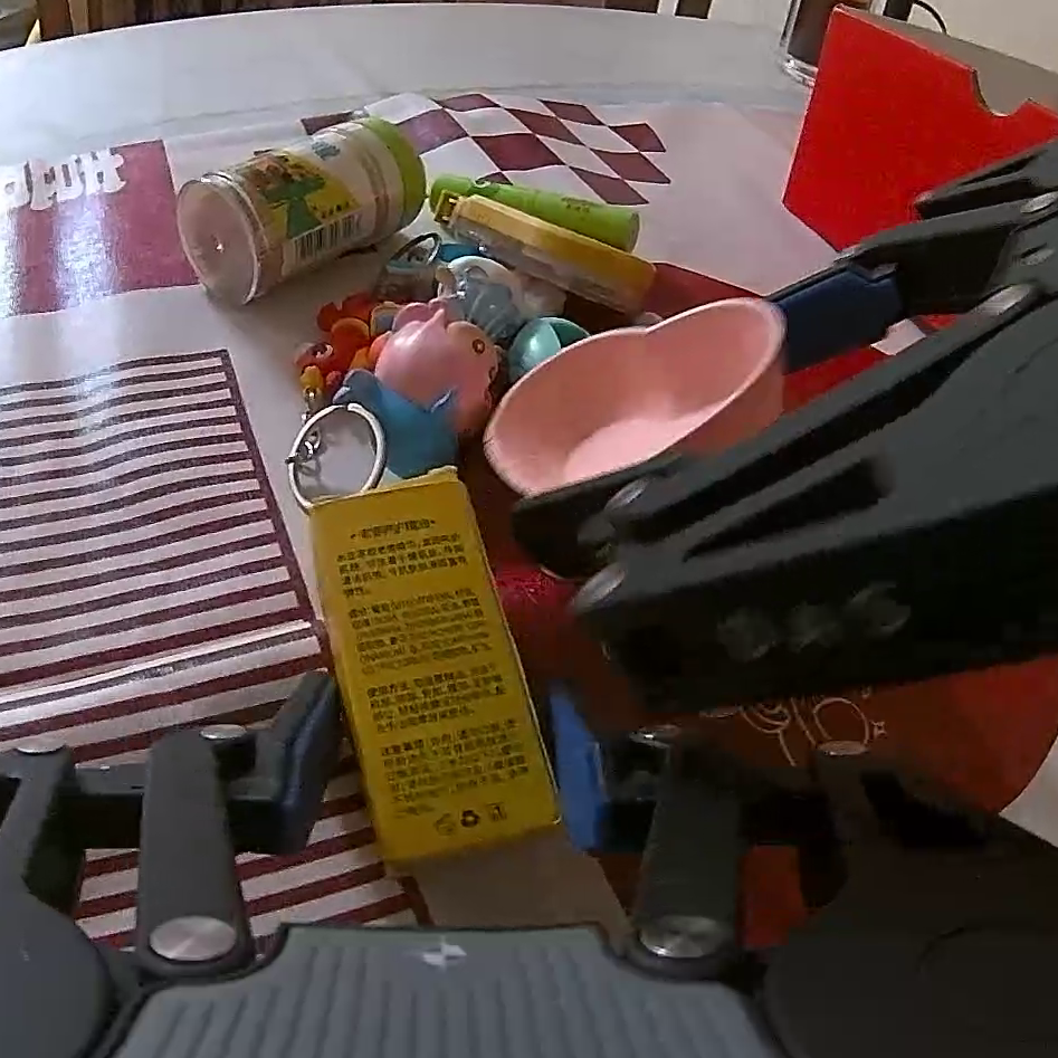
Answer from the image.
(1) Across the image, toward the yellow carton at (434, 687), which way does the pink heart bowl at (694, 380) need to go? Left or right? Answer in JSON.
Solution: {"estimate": "left"}
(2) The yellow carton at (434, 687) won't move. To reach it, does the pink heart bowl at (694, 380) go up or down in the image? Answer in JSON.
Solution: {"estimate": "down"}
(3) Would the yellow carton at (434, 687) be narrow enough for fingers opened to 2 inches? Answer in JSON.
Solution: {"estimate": true}
